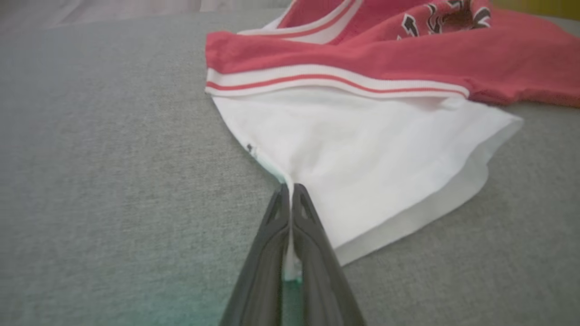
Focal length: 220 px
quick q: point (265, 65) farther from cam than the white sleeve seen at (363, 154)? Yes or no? yes
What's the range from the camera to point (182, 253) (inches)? 3.5 inches
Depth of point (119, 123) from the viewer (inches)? 5.0 inches
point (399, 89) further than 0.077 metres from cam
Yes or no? yes
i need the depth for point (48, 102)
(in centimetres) 14.1 centimetres
